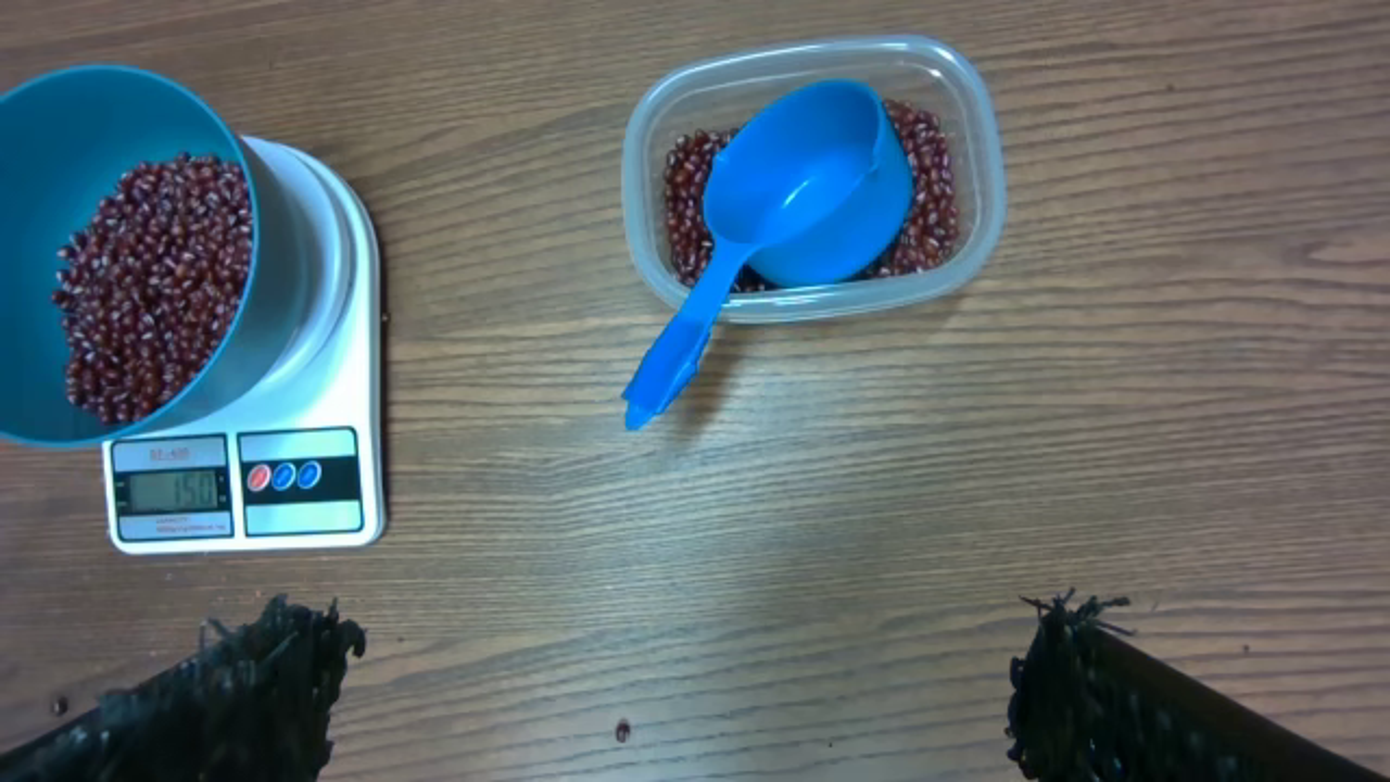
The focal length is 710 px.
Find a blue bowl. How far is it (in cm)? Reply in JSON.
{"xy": [98, 118], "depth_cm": 33.0}
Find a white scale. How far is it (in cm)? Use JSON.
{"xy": [253, 478], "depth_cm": 37.0}
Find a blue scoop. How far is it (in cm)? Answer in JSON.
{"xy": [809, 192], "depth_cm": 34.3}
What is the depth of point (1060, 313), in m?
0.350
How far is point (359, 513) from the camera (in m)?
0.364
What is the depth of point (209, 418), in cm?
37.2
